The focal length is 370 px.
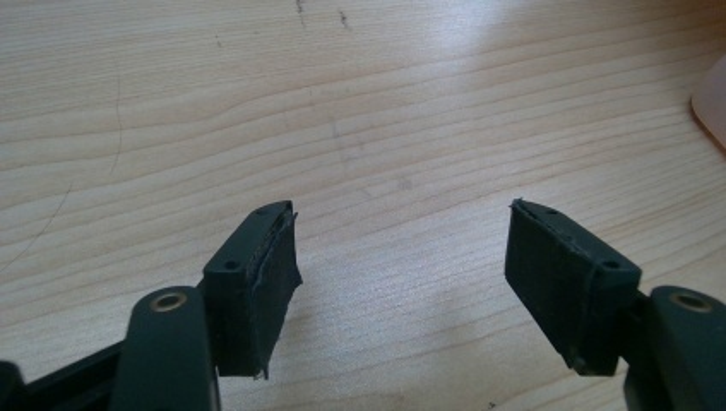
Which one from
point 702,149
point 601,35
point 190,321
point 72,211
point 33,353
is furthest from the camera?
point 601,35

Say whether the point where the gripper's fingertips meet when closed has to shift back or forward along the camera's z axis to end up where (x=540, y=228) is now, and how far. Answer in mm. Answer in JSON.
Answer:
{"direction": "back", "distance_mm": 31}

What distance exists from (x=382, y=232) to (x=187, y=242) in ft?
0.230

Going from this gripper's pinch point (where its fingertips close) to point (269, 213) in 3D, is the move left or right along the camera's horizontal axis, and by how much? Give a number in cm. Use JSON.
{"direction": "left", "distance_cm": 3.2}

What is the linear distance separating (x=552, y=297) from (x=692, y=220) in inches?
4.47

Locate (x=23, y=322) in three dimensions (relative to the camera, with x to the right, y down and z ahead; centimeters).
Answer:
(-10.7, 3.7, 11.6)

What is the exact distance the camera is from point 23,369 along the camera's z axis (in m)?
0.110

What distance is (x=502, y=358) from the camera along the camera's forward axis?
11.9 centimetres

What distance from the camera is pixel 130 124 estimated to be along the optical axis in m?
0.154

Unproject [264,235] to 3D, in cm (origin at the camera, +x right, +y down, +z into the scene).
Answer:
(-2.1, 0.6, 7.9)

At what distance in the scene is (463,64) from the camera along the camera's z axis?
0.180 m

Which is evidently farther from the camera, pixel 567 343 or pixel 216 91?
pixel 216 91

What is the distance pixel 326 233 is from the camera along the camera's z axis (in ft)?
0.447

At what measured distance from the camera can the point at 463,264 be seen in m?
0.133

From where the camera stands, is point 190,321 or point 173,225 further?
point 173,225

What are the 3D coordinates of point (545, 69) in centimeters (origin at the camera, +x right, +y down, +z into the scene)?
(8.9, -6.7, 18.1)

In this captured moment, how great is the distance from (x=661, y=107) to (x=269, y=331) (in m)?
0.201

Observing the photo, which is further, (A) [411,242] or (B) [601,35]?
(B) [601,35]

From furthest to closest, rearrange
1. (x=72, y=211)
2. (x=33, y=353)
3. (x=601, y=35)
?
(x=601, y=35)
(x=72, y=211)
(x=33, y=353)

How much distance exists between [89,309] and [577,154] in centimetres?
19.3

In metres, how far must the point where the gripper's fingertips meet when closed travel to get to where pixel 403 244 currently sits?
0.024

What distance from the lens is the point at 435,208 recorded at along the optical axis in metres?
0.143

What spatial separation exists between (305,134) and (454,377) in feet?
0.350

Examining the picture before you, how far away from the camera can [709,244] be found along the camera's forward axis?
14.2 centimetres

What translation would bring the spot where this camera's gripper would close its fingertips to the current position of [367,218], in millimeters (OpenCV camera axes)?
(-8, -3, 26)

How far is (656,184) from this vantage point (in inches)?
6.05
